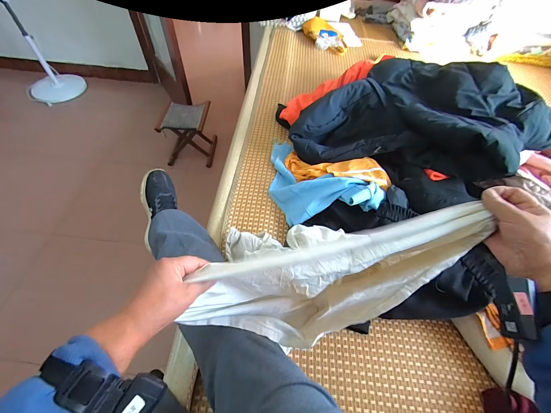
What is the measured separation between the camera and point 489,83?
2.358ft

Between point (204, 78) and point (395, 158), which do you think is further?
point (204, 78)

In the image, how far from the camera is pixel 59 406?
8.88 inches

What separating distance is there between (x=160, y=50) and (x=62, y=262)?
164.9 cm

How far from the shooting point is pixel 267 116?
3.449ft

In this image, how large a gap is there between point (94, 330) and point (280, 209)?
582mm

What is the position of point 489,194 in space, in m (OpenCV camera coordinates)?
(0.317, -0.018, 0.383)

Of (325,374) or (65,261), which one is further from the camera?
(65,261)

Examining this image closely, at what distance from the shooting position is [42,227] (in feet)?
4.50

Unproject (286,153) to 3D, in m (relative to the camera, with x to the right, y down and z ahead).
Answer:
(0.037, -0.187, 0.908)

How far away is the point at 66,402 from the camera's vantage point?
229mm

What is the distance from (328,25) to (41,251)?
194.3 centimetres

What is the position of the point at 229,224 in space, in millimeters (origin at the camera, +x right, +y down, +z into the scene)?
(-131, 52, 744)

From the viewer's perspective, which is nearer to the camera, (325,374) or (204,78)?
(325,374)

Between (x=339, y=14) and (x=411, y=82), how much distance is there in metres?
1.14

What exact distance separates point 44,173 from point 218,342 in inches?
71.98

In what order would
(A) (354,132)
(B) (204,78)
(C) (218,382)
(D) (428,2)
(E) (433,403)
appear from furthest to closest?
(B) (204,78) → (D) (428,2) → (A) (354,132) → (E) (433,403) → (C) (218,382)

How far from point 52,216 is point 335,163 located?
155.4 centimetres

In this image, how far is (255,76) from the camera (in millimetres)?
1224

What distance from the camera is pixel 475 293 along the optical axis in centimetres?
55.8

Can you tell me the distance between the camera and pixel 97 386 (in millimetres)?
240

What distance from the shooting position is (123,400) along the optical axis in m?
0.25

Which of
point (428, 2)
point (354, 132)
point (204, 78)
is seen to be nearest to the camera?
point (354, 132)
